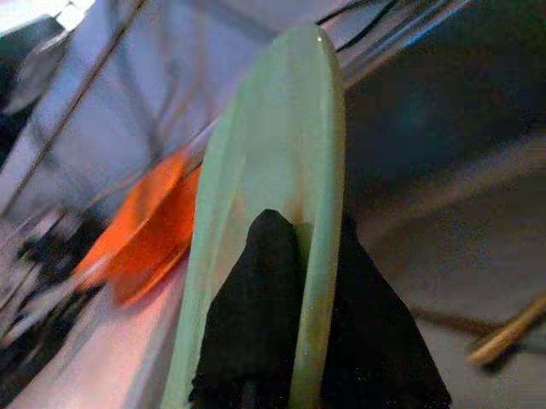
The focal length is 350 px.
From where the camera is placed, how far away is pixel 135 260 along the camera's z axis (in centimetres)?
33.3

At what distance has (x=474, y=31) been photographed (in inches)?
11.38

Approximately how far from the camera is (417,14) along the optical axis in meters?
0.316

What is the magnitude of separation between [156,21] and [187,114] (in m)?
0.129

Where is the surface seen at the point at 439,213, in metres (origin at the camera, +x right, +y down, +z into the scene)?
(0.188, 0.014, 0.383)

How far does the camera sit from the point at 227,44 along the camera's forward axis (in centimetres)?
42.3

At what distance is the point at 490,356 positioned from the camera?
274mm

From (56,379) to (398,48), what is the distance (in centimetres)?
53.5

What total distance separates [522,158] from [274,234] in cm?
36.6

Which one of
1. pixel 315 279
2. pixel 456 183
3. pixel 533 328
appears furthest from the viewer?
pixel 456 183

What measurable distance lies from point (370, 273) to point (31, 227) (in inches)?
32.07

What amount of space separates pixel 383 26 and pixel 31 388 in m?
0.635

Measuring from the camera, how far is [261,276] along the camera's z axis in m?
0.064

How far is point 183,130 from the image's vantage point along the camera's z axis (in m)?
0.520

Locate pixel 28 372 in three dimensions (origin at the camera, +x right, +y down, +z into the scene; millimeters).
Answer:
(-354, 248, 491)

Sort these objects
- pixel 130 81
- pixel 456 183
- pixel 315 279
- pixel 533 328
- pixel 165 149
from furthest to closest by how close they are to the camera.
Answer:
pixel 165 149
pixel 130 81
pixel 456 183
pixel 533 328
pixel 315 279

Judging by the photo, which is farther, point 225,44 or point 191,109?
point 191,109

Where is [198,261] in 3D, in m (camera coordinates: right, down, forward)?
(-0.044, 0.036, 0.203)

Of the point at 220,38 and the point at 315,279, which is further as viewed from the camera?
the point at 220,38

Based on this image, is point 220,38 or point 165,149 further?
point 165,149

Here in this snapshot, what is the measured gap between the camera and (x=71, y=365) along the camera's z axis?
1.341ft

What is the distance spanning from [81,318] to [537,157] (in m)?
0.612

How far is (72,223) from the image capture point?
0.676 metres
